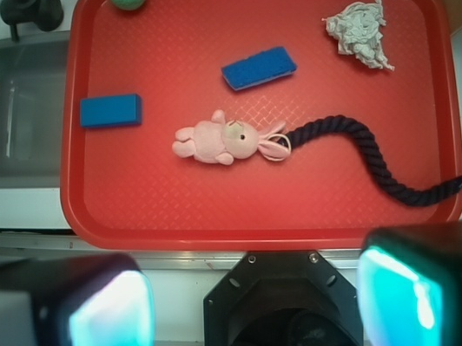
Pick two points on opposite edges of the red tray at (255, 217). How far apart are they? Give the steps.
Actual span ≈ 40.2 cm
Edges: (65, 107), (458, 107)
Span in the image = 458 − 65 = 393 px
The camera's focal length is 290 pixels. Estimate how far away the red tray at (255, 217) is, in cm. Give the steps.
Depth = focal length × actual span ÷ span in the image = 290 × 40.2 ÷ 393 = 29.7 cm
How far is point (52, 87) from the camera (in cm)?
29.8
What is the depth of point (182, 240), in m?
0.268
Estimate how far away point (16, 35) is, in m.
0.296
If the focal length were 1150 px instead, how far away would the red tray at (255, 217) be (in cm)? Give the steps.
Depth = focal length × actual span ÷ span in the image = 1150 × 40.2 ÷ 393 = 117.6 cm
